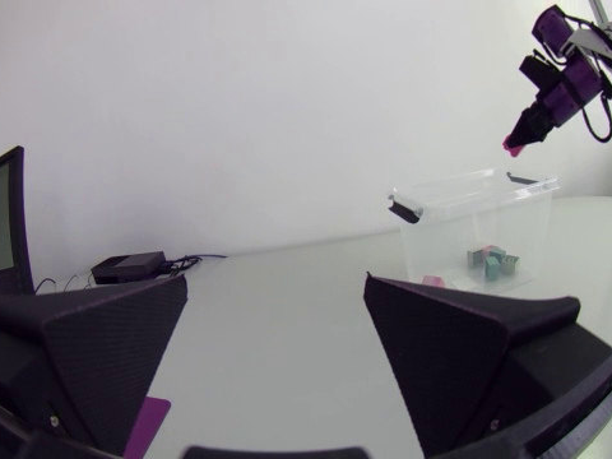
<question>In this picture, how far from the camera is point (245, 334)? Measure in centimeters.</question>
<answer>45.5</answer>
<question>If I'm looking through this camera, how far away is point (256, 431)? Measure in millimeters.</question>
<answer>261</answer>
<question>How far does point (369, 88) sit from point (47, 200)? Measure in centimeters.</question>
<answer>126.7</answer>
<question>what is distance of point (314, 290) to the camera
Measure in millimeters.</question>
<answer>567</answer>
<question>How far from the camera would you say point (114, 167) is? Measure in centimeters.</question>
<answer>78.7</answer>
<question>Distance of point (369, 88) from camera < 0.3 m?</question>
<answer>no</answer>
